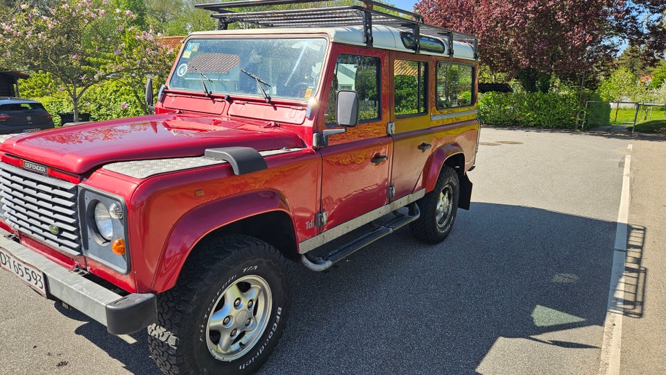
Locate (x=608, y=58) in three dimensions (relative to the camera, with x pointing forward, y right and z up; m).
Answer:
(17.59, 10.55, 4.94)

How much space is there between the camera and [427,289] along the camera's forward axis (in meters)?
4.43

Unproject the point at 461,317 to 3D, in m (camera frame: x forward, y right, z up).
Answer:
(3.94, 1.11, -1.12)

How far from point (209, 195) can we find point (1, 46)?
1495cm

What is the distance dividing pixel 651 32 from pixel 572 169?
1044cm

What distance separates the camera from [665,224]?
6.74 metres

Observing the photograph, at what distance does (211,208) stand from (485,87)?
16732 millimetres

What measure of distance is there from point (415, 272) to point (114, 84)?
46.0 feet

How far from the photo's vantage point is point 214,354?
9.23 feet

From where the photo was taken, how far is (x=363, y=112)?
12.8 ft

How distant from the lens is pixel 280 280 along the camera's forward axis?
10.3 feet

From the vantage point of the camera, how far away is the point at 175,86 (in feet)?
13.9

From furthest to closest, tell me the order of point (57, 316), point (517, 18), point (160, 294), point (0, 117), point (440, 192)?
point (517, 18), point (0, 117), point (440, 192), point (57, 316), point (160, 294)

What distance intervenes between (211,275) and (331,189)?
4.26 ft

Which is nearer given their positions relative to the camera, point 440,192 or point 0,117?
point 440,192

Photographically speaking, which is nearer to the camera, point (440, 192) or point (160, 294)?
point (160, 294)

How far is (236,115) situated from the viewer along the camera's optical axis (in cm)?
376

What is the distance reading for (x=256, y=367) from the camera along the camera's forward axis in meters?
3.07

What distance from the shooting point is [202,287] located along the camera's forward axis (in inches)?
102

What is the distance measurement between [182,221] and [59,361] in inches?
63.0

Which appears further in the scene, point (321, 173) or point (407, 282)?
point (407, 282)

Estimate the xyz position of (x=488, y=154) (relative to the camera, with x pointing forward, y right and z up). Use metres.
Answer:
(12.78, 4.34, 0.92)

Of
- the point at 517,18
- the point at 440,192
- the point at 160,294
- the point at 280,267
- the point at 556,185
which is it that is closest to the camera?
the point at 160,294
